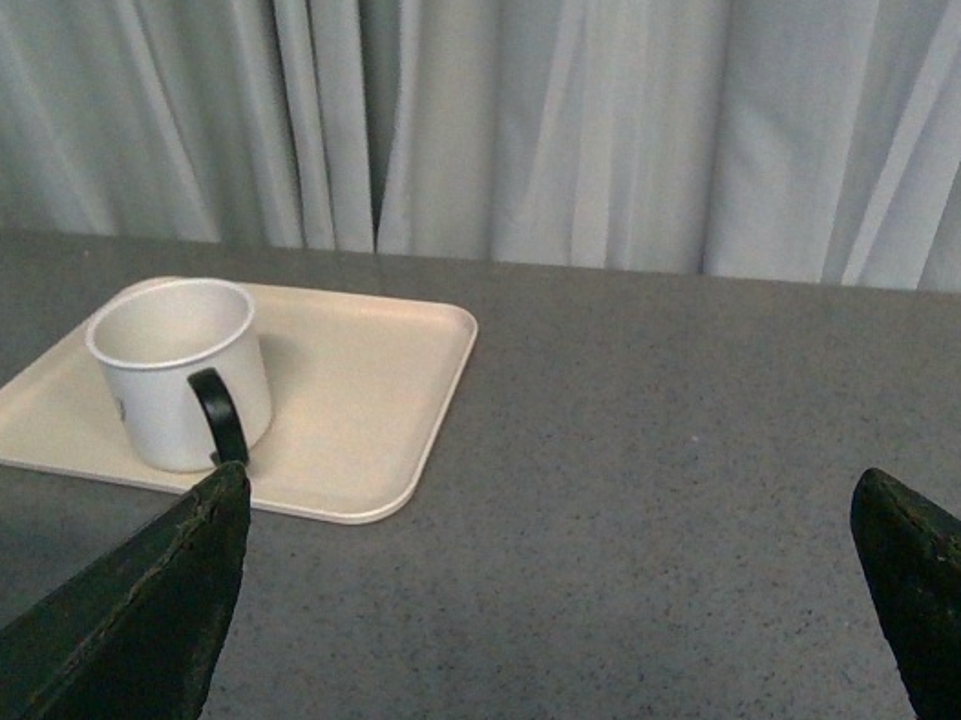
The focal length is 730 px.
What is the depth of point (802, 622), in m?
0.35
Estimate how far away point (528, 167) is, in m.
0.60
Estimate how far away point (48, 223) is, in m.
0.77
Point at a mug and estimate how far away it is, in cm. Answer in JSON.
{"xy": [176, 424], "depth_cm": 41.9}
